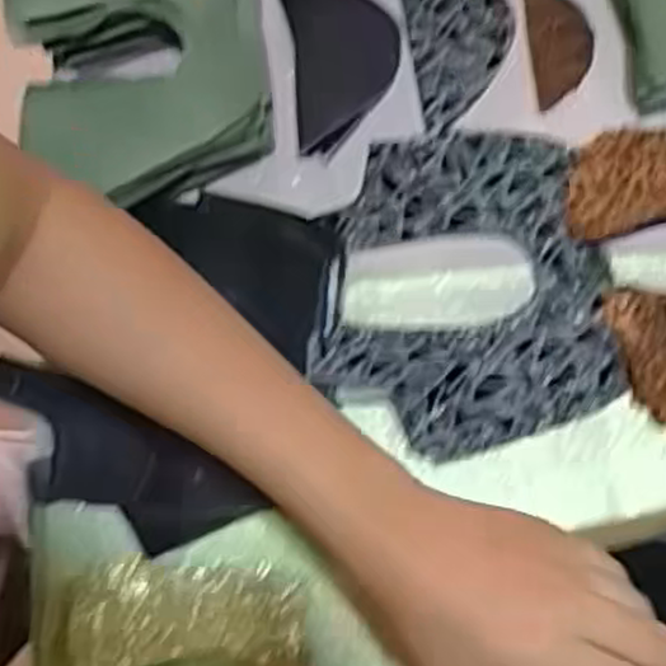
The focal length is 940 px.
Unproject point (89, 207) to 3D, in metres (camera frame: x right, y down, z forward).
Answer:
(-0.100, -0.052, 0.392)

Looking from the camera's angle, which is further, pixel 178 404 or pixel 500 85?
pixel 500 85

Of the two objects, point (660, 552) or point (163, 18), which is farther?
point (163, 18)

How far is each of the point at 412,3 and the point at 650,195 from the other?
0.205 metres

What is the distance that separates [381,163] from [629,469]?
240mm

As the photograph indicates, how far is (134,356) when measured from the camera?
15.06 inches

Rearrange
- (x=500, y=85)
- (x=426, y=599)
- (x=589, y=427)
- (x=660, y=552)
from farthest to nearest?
(x=500, y=85) > (x=589, y=427) > (x=660, y=552) > (x=426, y=599)

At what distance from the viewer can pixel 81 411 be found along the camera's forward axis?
55.7cm

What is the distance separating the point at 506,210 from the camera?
0.566m

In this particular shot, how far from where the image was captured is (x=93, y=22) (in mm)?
574

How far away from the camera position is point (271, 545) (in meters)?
0.533

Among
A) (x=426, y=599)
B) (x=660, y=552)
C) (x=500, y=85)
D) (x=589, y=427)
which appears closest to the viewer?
(x=426, y=599)

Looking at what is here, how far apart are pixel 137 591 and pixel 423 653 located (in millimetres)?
222

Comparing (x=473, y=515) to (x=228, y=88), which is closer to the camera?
(x=473, y=515)

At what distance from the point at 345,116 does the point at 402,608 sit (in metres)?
0.327

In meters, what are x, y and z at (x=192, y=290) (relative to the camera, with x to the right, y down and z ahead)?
(-0.059, -0.018, 0.397)

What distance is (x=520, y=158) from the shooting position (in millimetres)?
572

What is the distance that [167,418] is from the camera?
0.387 m

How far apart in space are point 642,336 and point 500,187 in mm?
124

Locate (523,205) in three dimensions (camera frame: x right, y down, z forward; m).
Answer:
(0.116, -0.078, 0.564)

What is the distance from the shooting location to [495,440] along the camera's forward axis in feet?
1.750

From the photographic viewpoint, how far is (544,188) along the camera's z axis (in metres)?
0.564

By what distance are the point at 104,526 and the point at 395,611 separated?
0.769 feet
